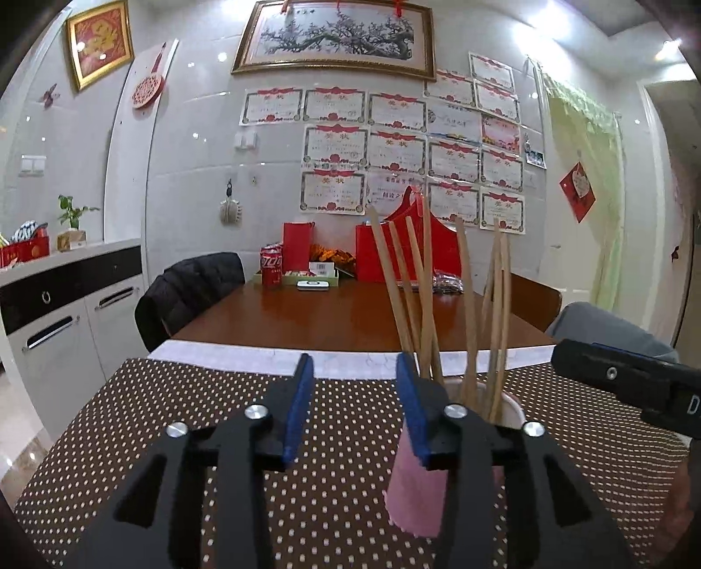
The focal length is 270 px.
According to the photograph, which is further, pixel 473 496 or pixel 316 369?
pixel 316 369

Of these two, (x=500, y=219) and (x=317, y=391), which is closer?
(x=317, y=391)

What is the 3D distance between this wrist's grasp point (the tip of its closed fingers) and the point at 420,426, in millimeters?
59

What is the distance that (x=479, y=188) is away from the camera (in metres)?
1.112

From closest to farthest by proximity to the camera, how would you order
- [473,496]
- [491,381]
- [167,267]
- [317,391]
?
1. [473,496]
2. [491,381]
3. [317,391]
4. [167,267]

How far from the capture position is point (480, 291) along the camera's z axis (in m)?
1.239

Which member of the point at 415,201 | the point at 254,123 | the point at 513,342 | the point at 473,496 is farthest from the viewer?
the point at 254,123

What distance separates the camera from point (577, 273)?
139.0 centimetres

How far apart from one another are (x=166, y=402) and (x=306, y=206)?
3.215ft

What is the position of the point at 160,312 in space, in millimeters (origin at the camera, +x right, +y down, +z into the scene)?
(-453, 45, 518)

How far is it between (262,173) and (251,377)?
98.0cm

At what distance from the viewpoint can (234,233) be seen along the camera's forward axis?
1.102 m

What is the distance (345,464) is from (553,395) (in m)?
0.321

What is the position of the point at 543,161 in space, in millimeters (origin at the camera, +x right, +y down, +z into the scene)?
(1056, -730, 1084)

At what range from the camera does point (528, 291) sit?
2.728ft

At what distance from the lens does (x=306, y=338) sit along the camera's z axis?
49.1 cm

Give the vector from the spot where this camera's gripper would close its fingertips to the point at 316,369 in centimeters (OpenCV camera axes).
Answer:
(-5.3, 7.7, 25.4)

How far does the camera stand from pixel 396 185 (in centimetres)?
109.3

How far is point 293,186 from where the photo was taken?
1.069 metres

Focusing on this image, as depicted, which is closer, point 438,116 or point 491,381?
point 491,381

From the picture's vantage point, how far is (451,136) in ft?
3.415

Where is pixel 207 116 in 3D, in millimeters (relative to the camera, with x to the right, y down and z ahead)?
(-690, -840, 940)

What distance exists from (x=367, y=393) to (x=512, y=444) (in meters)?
0.286

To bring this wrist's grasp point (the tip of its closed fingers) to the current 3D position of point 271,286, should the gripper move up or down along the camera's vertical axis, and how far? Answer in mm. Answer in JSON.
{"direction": "up", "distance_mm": 54}

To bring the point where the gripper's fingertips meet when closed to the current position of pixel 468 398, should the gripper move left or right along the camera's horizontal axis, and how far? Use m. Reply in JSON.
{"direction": "right", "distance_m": 0.083}

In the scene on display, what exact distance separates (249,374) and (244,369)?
0.017 m

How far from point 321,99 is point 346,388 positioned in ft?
3.849
